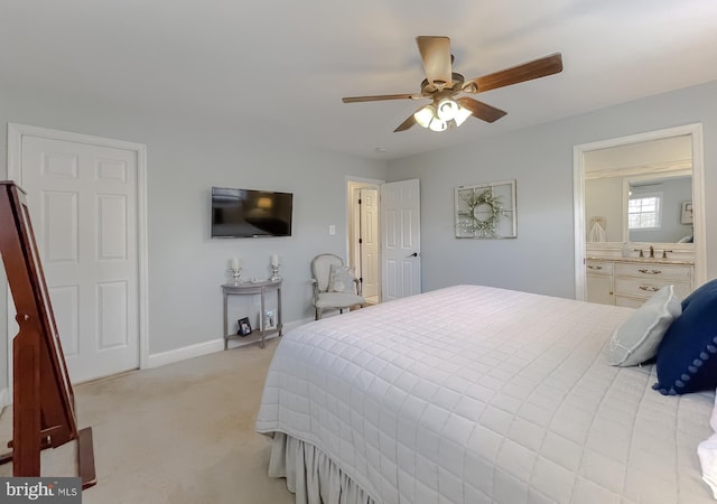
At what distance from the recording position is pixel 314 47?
79.6 inches

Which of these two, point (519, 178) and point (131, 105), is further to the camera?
point (519, 178)

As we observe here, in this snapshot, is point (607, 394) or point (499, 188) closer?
point (607, 394)

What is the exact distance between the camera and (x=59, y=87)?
2484 millimetres

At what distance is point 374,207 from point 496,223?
2901mm

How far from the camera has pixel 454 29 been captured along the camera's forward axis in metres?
1.86

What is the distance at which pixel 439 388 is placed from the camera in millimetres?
1066

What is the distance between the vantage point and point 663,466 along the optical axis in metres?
0.71

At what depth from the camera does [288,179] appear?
4020mm

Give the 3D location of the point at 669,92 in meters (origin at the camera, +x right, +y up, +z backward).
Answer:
(2.63, 1.35, -2.76)

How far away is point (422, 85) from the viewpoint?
6.77 ft

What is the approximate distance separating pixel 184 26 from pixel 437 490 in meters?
2.42

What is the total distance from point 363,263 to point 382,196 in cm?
167

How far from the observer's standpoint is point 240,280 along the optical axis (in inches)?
142

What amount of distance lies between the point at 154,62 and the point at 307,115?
1322mm

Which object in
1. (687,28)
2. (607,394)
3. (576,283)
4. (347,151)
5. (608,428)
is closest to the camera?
(608,428)

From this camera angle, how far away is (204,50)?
6.70ft

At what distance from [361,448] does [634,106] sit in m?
3.65

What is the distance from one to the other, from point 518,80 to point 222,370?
319cm

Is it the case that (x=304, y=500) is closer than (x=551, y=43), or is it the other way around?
(x=304, y=500)

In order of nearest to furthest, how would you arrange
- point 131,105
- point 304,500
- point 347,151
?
1. point 304,500
2. point 131,105
3. point 347,151

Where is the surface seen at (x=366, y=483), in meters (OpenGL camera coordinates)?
(0.03, -0.81, -1.15)

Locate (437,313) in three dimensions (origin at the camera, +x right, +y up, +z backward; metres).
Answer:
(0.48, -0.37, -1.99)
